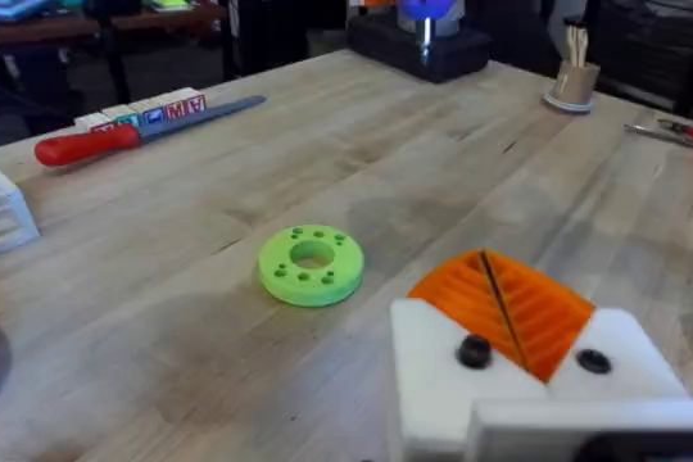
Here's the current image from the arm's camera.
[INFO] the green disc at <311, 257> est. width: 0.087 m.
